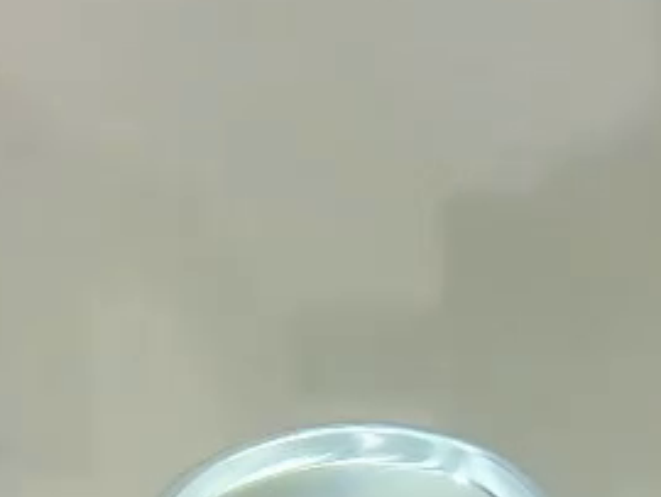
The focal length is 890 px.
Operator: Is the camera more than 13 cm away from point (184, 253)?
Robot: yes
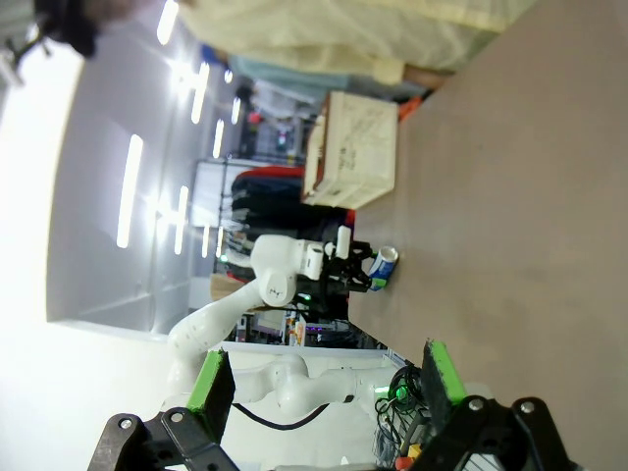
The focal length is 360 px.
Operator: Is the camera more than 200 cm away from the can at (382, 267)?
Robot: no
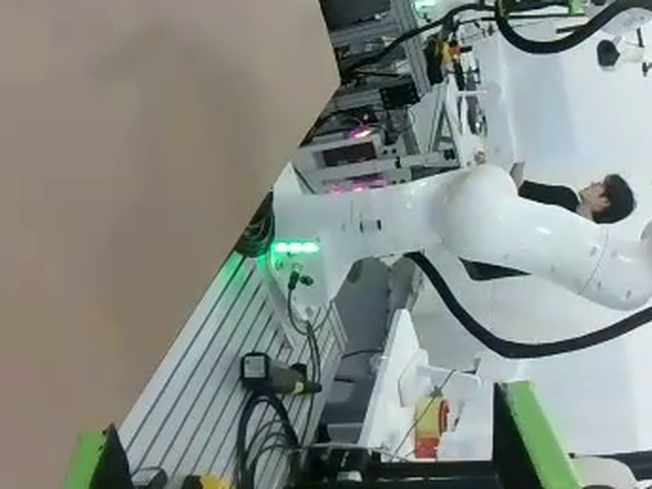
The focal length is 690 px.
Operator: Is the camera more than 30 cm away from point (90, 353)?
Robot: yes
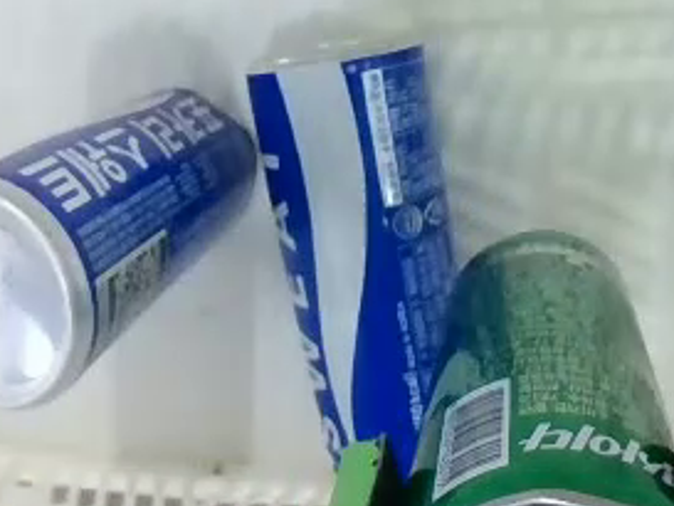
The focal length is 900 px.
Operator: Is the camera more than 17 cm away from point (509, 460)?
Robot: no
